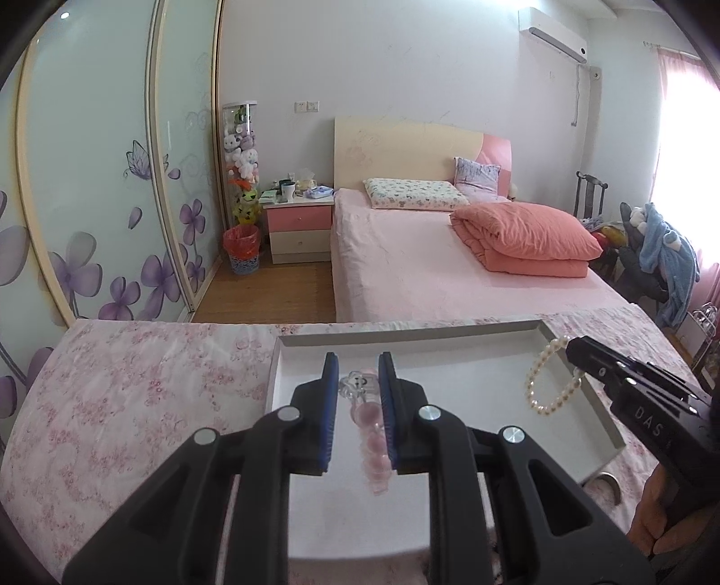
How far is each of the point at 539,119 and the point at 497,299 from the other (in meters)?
2.132

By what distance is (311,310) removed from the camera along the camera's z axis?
1.505m

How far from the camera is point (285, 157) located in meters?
1.803

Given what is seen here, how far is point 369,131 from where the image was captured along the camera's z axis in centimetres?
172.6

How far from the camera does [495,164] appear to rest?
6.200 feet

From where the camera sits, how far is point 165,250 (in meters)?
1.147

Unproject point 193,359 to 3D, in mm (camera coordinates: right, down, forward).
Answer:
(-190, 76, 270)

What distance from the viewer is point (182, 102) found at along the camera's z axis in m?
1.027

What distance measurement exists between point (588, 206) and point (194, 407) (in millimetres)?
2875

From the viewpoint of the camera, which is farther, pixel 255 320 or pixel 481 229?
pixel 255 320

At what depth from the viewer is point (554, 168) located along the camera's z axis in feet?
6.630

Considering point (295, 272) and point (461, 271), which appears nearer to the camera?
point (461, 271)

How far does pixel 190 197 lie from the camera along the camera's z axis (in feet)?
4.445

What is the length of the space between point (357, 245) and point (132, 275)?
101.8 cm

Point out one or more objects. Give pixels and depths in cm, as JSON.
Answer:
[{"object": "white tray", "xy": [405, 335], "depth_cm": 28.6}]

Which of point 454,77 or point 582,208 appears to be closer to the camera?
point 454,77

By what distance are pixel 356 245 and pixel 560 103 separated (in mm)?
2557

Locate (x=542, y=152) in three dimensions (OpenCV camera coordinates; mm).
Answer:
(1725, -1330, 1924)
